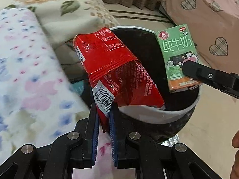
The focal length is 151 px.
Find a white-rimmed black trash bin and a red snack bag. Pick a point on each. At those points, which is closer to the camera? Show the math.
White-rimmed black trash bin: pixel (161, 116), depth ~ 17.2 cm
Red snack bag: pixel (117, 72), depth ~ 10.6 cm
Comparison: 10.6 < 17.2
Closer: red snack bag
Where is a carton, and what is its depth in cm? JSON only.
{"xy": [179, 61], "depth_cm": 16.8}
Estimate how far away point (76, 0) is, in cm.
42.1
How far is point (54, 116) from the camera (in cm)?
17.5
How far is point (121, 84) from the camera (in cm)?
11.0
